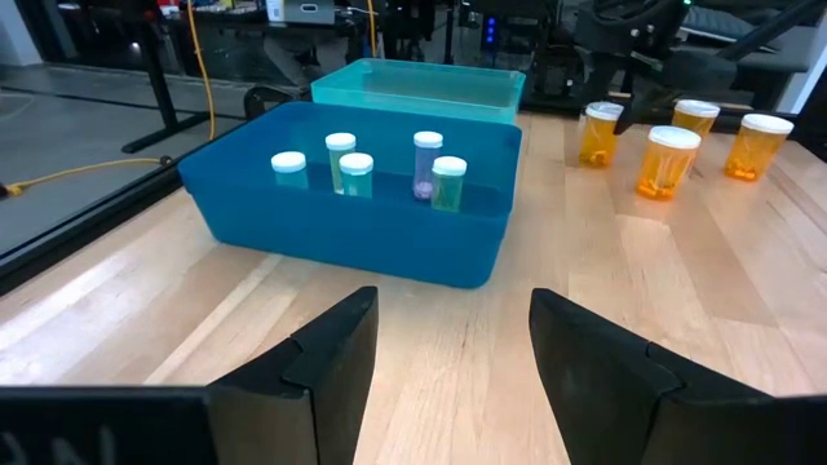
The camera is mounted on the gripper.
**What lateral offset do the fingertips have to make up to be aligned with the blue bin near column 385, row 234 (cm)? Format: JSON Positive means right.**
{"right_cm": -3.3}

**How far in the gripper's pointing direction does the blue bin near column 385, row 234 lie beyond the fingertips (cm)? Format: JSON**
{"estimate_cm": 18.5}

